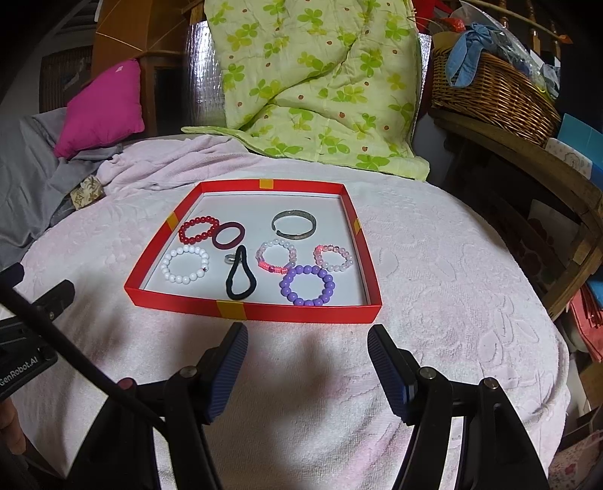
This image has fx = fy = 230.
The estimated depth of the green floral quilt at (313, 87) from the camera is 0.653 m.
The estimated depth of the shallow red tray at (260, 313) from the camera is 0.205 m.
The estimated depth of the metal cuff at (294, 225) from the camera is 0.327 m.
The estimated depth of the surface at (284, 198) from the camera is 0.385 m.
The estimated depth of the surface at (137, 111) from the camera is 0.493 m.
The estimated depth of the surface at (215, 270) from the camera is 0.255 m.
